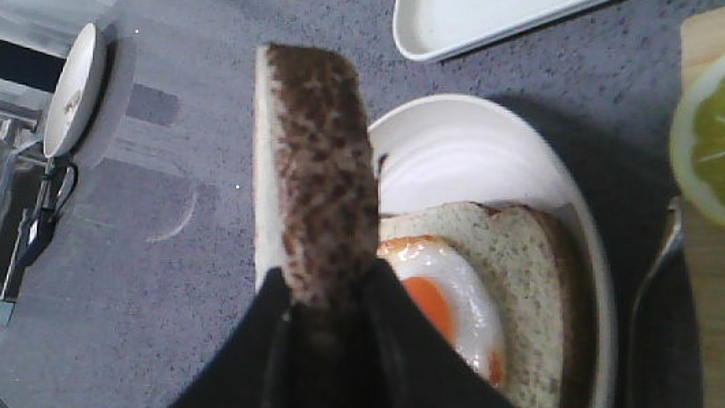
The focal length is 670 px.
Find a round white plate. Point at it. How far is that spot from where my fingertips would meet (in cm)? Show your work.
Where the fingertips would meet: pixel (339, 314), depth ≈ 11.7 cm
Round white plate: pixel (78, 85), depth ≈ 102.5 cm
Forward = object depth − fingertip depth = 102.5 − 11.7 = 90.8 cm
Right of the fingertips ≈ -37.3 cm
Down from the fingertips ≈ -10.0 cm
Distance = √(forward² + right² + down²) = √(90.8² + (-37.3)² + (-10.0)²) = 98.7 cm
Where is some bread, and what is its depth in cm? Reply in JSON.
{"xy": [519, 249], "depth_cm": 24.4}
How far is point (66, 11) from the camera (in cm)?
113.3
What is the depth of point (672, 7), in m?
0.250
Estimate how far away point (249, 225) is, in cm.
46.6
